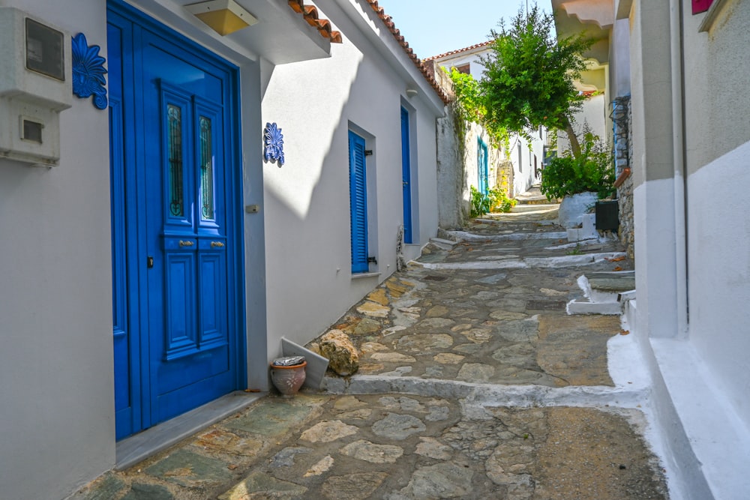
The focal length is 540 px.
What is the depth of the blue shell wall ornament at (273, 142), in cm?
416.4
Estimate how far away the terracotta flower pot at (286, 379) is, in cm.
395.3
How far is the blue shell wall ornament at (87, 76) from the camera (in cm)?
257.6
